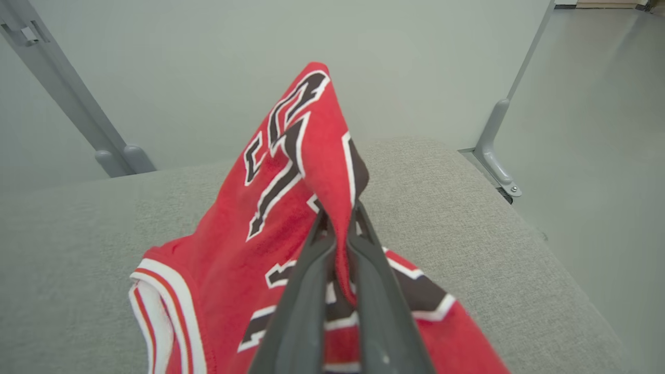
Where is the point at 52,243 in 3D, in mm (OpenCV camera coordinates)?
(-284, 60, 246)

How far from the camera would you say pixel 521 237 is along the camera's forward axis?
243mm

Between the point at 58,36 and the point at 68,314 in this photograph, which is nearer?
the point at 68,314

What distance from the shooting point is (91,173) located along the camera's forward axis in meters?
0.62

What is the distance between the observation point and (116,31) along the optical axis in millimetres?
437

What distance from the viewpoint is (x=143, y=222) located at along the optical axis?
0.869ft

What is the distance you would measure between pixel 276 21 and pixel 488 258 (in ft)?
1.70

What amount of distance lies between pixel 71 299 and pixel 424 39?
69.4 centimetres

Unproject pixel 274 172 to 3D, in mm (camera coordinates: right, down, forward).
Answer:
(-29, -6, 128)

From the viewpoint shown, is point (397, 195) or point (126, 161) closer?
point (397, 195)

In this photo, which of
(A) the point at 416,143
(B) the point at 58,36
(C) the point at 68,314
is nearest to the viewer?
(C) the point at 68,314

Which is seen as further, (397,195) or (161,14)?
(161,14)

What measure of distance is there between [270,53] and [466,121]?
579 millimetres

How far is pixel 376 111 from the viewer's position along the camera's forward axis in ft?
2.18

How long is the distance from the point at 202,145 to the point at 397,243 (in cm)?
56.8

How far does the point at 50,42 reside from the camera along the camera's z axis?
424 mm

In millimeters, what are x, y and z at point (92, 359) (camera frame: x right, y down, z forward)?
(-174, 127, 175)

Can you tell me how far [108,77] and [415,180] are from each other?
0.60 metres

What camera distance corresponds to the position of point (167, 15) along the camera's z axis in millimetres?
440

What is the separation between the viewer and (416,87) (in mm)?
642

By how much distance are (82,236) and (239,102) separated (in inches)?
15.99

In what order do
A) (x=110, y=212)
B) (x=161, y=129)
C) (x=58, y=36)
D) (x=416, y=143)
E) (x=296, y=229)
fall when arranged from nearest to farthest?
(x=296, y=229) < (x=110, y=212) < (x=416, y=143) < (x=58, y=36) < (x=161, y=129)

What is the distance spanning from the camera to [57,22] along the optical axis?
0.41m
